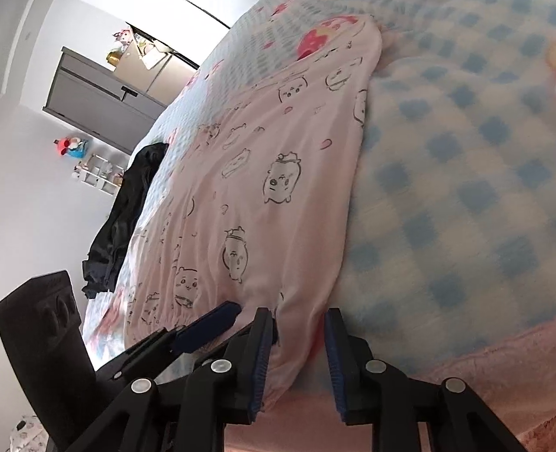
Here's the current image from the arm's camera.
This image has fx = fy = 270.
In the depth comparison of the spot at pixel (178, 36) and the spot at pixel (358, 424), the closer one is the spot at pixel (358, 424).
Relative to the camera, the spot at pixel (108, 153) sits at a depth of 101.1 inches.
Of the pair the spot at pixel (483, 225) and the spot at pixel (219, 211), the one farther out is the spot at pixel (219, 211).
The range from the camera to the spot at pixel (499, 343) is 2.2 inches.
The spot at pixel (493, 377) lies at roughly 2.1 inches from the camera.
